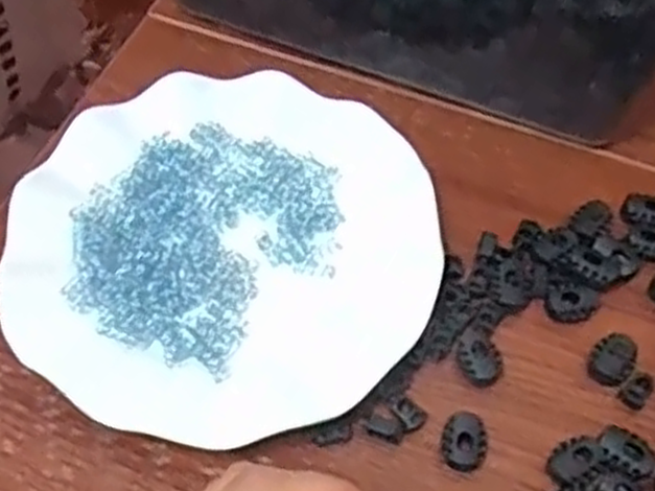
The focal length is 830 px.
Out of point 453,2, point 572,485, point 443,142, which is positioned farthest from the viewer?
point 443,142

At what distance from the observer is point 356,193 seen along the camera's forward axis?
15.34 inches

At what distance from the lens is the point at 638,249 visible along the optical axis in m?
0.383

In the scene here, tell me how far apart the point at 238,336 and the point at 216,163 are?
3.57 inches

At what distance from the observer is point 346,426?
33.5 centimetres

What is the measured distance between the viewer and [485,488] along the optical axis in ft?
1.095

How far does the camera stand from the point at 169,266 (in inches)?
14.35

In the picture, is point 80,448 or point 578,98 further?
point 578,98

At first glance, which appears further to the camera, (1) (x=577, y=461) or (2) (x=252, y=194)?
(2) (x=252, y=194)

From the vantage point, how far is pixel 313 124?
402mm

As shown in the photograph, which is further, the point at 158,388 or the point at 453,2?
the point at 453,2

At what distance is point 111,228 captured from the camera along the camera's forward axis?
14.51 inches

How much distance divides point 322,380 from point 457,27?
18.2 cm

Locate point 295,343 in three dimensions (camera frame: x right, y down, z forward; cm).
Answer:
(-1.4, 4.1, 35.2)

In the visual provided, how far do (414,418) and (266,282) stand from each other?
0.088m

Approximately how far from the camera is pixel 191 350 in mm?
347

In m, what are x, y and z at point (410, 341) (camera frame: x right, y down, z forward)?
(0.034, 0.039, 0.341)

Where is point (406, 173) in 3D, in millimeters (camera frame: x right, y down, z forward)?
(36, -33, 385)

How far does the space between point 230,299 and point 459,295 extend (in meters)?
0.101

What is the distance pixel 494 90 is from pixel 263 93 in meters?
0.118

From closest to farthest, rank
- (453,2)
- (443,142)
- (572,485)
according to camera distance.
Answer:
1. (572,485)
2. (453,2)
3. (443,142)

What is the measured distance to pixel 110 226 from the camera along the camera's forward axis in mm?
370

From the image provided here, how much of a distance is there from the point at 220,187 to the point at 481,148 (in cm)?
13.7
